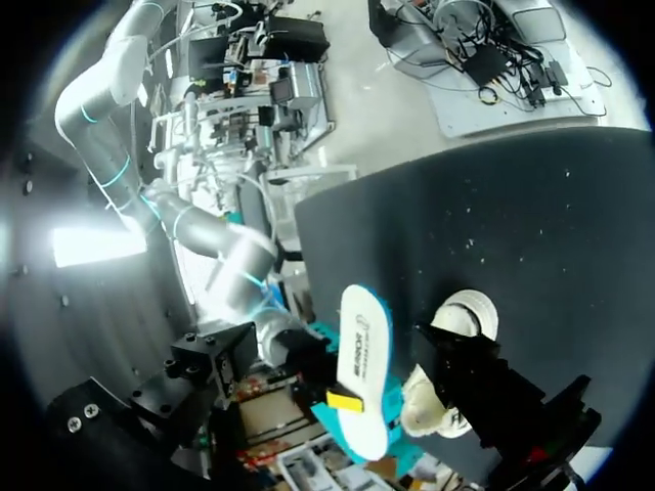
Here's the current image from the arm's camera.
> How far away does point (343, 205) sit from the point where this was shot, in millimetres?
Looks like 427mm.
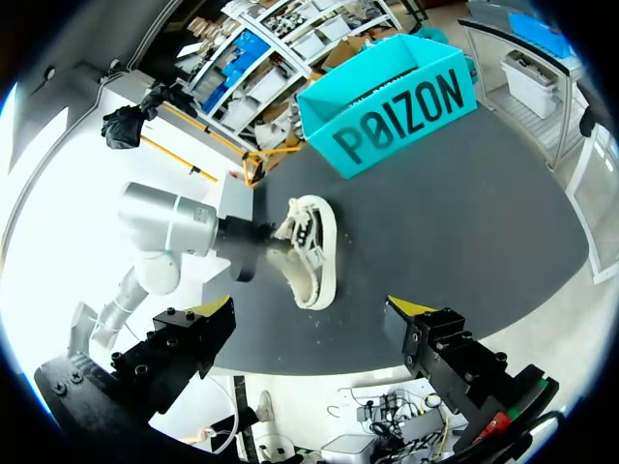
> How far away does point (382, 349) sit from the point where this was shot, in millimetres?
Looks like 283mm.
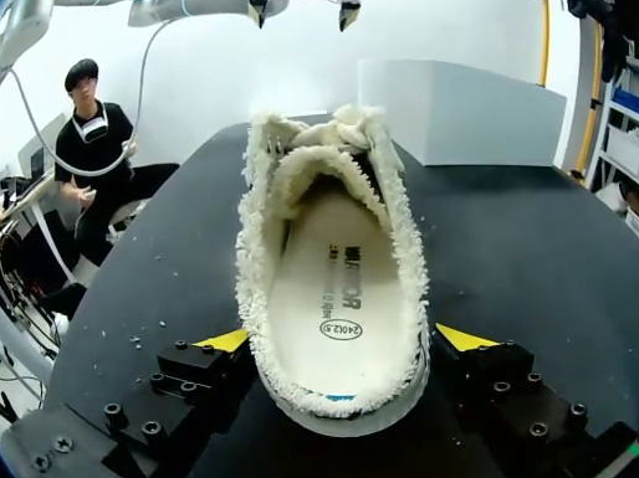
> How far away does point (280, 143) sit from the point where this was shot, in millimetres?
Looks like 129mm.
